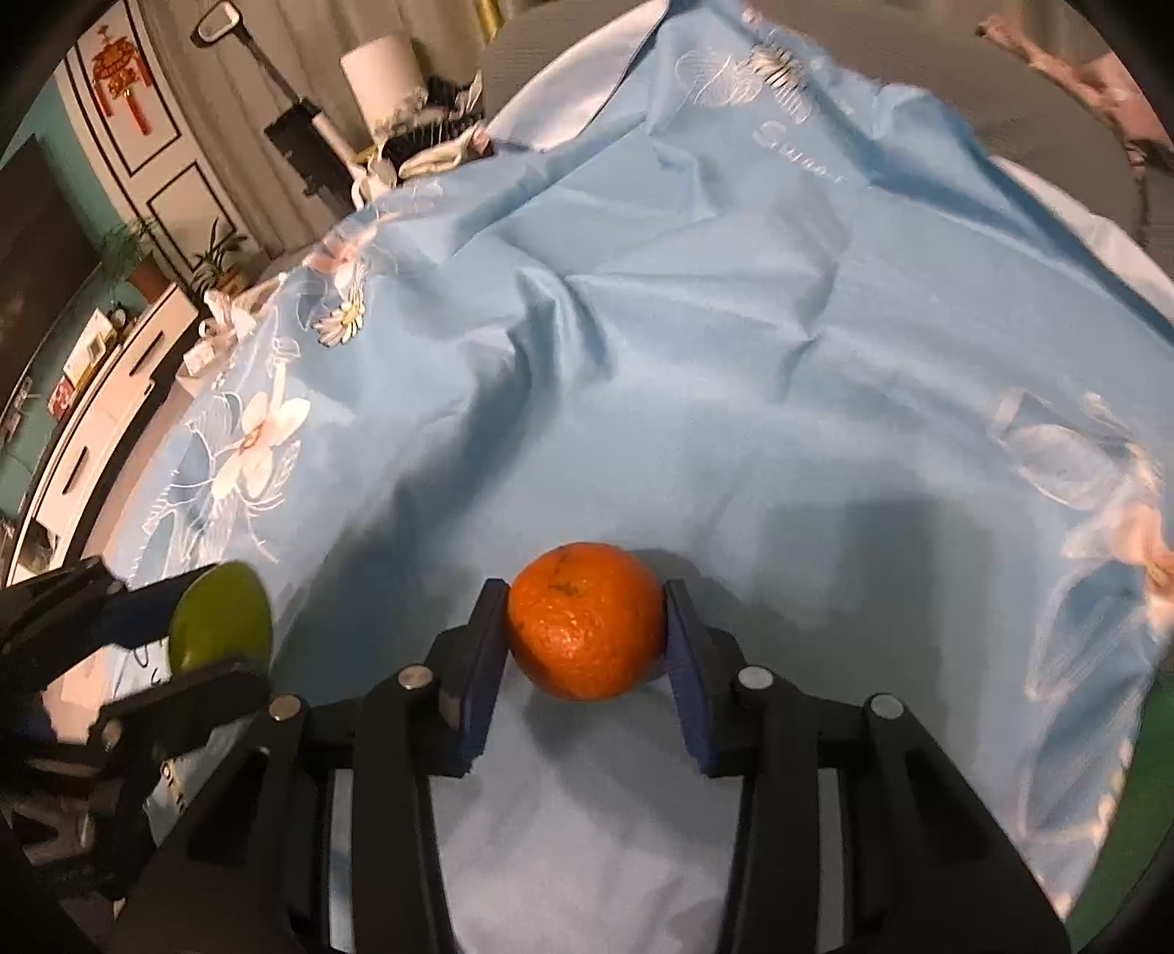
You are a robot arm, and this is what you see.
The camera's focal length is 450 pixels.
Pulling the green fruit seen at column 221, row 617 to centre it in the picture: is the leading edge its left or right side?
right
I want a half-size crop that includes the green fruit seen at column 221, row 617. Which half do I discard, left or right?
right
